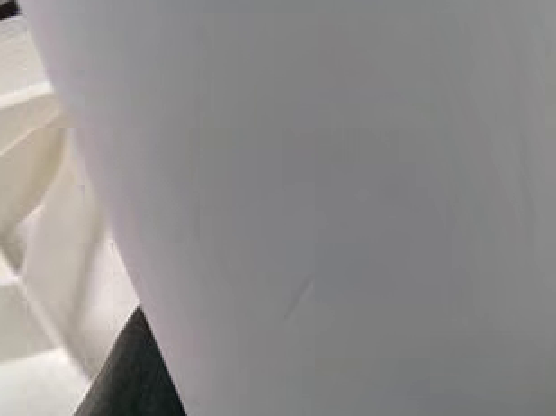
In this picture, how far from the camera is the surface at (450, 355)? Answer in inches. 2.1 inches.
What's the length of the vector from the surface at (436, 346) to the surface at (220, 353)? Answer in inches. 0.6 inches.
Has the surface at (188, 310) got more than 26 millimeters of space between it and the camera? Yes.
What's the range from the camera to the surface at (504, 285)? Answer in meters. 0.052 meters.
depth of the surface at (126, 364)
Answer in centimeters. 6.8 centimeters.
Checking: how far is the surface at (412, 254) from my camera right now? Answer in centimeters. 5.1 centimeters.
